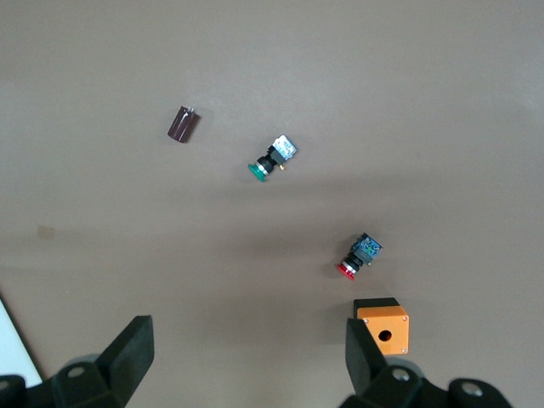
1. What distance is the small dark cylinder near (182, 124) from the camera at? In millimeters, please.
512 millimeters or so.
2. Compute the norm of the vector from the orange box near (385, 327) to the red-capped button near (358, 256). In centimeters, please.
Best guess: 12.4 centimeters.
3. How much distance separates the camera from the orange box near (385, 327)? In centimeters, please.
Somewhere near 53.8 centimeters.
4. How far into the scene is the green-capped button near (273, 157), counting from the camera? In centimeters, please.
The depth is 52.2 centimeters.
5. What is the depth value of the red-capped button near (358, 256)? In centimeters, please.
Somewhere near 55.2 centimeters.
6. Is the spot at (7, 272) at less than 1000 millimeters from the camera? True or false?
true
